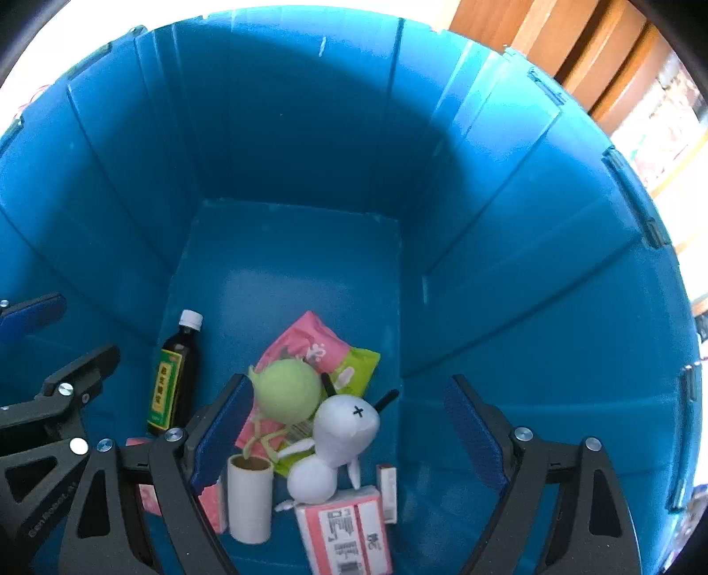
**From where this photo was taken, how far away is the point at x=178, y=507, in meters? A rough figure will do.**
0.04

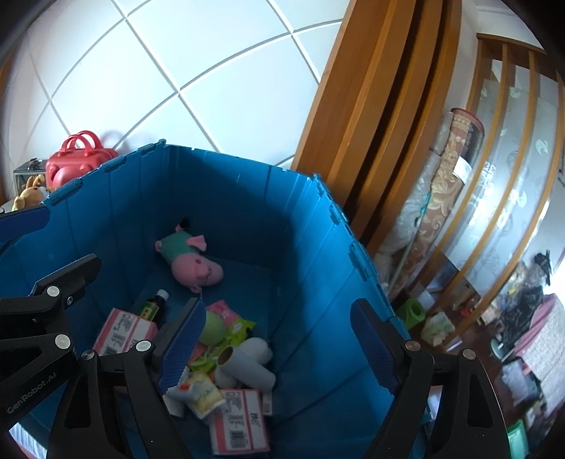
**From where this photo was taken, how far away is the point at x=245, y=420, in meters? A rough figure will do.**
0.24

